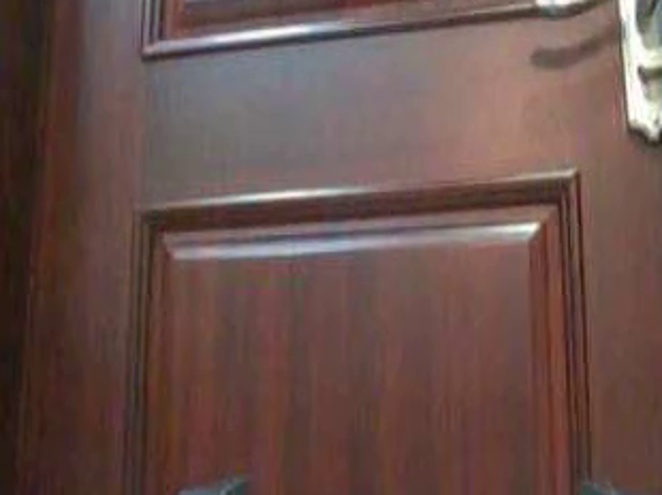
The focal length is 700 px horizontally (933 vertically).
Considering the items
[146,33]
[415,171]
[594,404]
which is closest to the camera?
[594,404]

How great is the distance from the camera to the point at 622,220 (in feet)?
2.041

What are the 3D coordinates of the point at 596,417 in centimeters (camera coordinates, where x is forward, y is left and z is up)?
(60.1, -23.8, -11.4)

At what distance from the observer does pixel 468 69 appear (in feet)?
2.232

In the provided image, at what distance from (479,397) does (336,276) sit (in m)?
0.163

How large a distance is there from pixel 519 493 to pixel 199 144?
41.2cm

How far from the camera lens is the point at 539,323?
626 millimetres

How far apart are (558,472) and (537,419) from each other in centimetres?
3.9

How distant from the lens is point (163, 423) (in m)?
0.695

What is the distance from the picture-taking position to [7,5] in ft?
2.426

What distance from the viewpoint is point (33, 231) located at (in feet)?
2.470

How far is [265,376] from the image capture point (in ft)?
2.230

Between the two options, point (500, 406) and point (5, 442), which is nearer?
point (500, 406)

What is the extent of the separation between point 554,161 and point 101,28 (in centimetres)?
49.6

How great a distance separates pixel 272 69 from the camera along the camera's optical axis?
0.730 metres

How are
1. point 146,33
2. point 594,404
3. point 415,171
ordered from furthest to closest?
point 146,33 → point 415,171 → point 594,404

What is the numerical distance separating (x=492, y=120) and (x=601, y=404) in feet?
0.737

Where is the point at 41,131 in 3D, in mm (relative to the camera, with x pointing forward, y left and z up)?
(772, 309, 94)

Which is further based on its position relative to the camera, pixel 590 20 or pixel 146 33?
pixel 146 33

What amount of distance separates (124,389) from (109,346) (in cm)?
3.7

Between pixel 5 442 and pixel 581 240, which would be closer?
pixel 581 240

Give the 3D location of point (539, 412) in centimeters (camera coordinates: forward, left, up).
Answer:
(61.4, -18.9, -11.2)

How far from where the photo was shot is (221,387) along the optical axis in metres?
0.688
